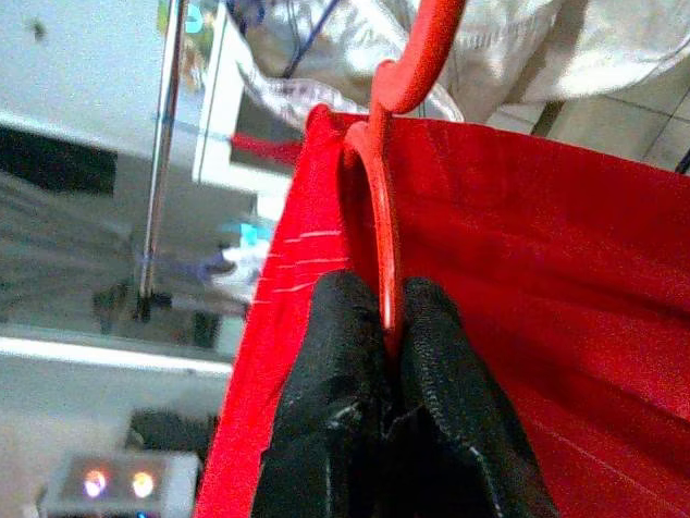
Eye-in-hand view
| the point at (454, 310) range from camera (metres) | 0.080 |
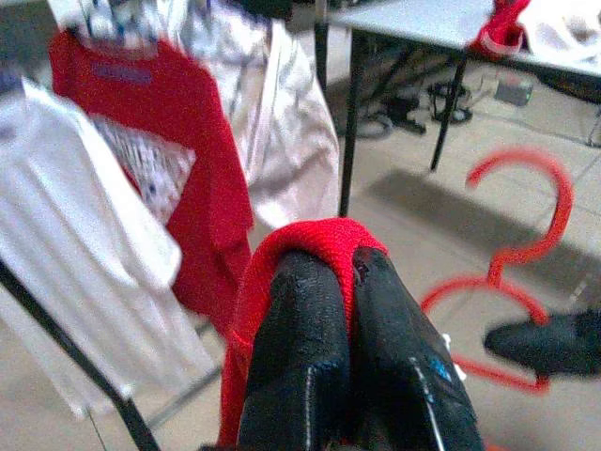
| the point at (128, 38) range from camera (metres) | 0.493 |
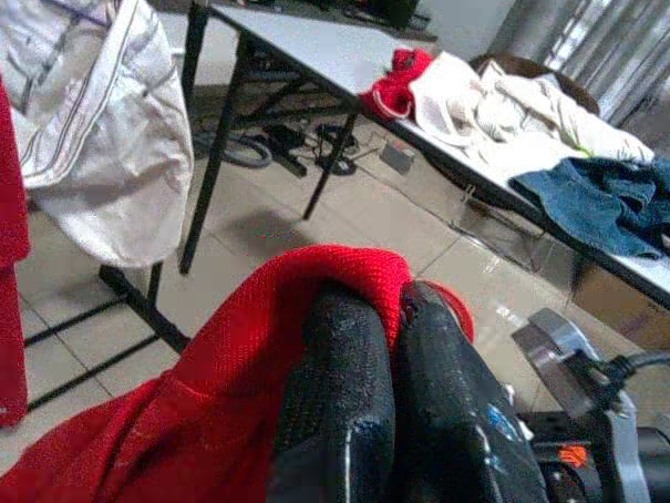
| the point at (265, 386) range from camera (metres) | 0.103 |
